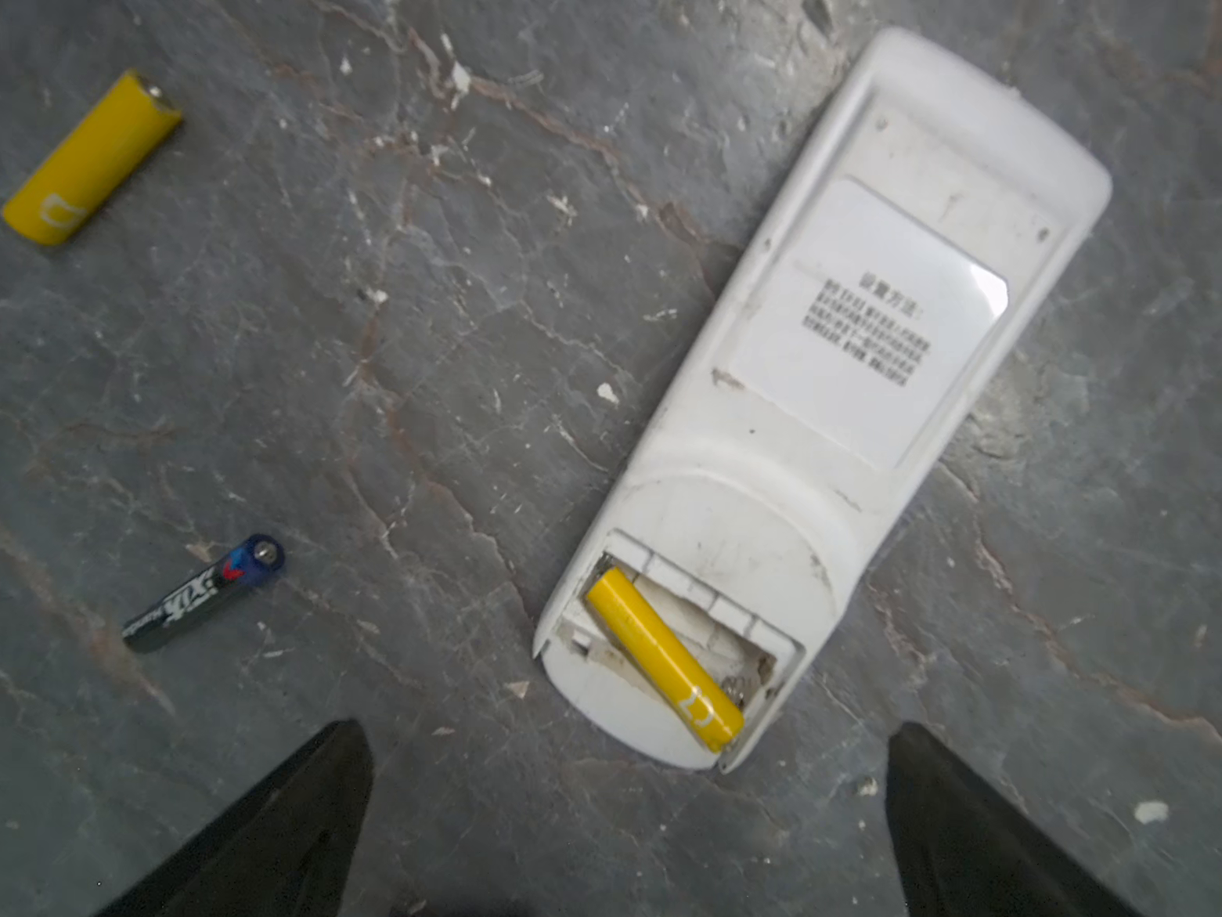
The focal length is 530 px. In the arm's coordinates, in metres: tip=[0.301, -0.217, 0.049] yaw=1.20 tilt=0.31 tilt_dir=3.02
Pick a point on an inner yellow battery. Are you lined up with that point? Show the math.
Inner yellow battery: at (662, 658)
Spot straight below the gripper: (627, 673)
Offset right in the image ≈ 0.008 m
Offset up in the image ≈ 0.005 m
Image right, in the arm's axes = (cos(yaw), sin(yaw)) = (cos(1.20), sin(1.20)) = (0.362, 0.932)
Image up, in the arm's axes = (-sin(yaw), cos(yaw)) = (-0.932, 0.362)
Move = offset right * image right + offset up * image up = 0.008 * (0.362, 0.932) + 0.005 * (-0.932, 0.362) = (-0.002, 0.009) m
Goal = tip + move = (0.301, -0.217) + (-0.002, 0.009) = (0.299, -0.208) m
Distance to move = sqrt((-0.002)^2 + 0.009^2) = 0.009 m
Lined up (within 0.02 m)? 0.009 < 0.02, so yes
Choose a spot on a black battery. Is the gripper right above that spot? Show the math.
Black battery: at (203, 593)
Spot straight below the gripper: (627, 673)
Offset right in the image ≈ -0.104 m
Offset up in the image ≈ 0.013 m
Image right, in the arm's axes = (cos(yaw), sin(yaw)) = (cos(1.20), sin(1.20)) = (0.362, 0.932)
Image up, in the arm's axes = (-sin(yaw), cos(yaw)) = (-0.932, 0.362)
Move = offset right * image right + offset up * image up = -0.104 * (0.362, 0.932) + 0.013 * (-0.932, 0.362) = (-0.050, -0.092) m
Goal = tip + move = (0.301, -0.217) + (-0.050, -0.092) = (0.251, -0.309) m
Distance to move = sqrt((-0.050)^2 + (-0.092)^2) = 0.105 m
Lined up (within 0.02 m)? 0.105 >= 0.02, so no
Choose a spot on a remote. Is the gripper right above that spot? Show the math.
Remote: at (837, 390)
Spot straight below the gripper: (627, 673)
Offset right in the image ≈ 0.043 m
Offset up in the image ≈ 0.061 m
Image right, in the arm's axes = (cos(yaw), sin(yaw)) = (cos(1.20), sin(1.20)) = (0.362, 0.932)
Image up, in the arm's axes = (-sin(yaw), cos(yaw)) = (-0.932, 0.362)
Move = offset right * image right + offset up * image up = 0.043 * (0.362, 0.932) + 0.061 * (-0.932, 0.362) = (-0.041, 0.062) m
Goal = tip + move = (0.301, -0.217) + (-0.041, 0.062) = (0.260, -0.155) m
Distance to move = sqrt((-0.041)^2 + 0.062^2) = 0.074 m
Lined up (within 0.02 m)? 0.074 >= 0.02, so no
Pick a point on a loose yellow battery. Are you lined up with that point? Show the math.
Loose yellow battery: at (89, 159)
Spot straight below the gripper: (627, 673)
Offset right in the image ≈ -0.119 m
Offset up in the image ≈ 0.107 m
Image right, in the arm's axes = (cos(yaw), sin(yaw)) = (cos(1.20), sin(1.20)) = (0.362, 0.932)
Image up, in the arm's axes = (-sin(yaw), cos(yaw)) = (-0.932, 0.362)
Move = offset right * image right + offset up * image up = -0.119 * (0.362, 0.932) + 0.107 * (-0.932, 0.362) = (-0.143, -0.072) m
Goal = tip + move = (0.301, -0.217) + (-0.143, -0.072) = (0.158, -0.289) m
Distance to move = sqrt((-0.143)^2 + (-0.072)^2) = 0.160 m
Lined up (within 0.02 m)? 0.160 >= 0.02, so no
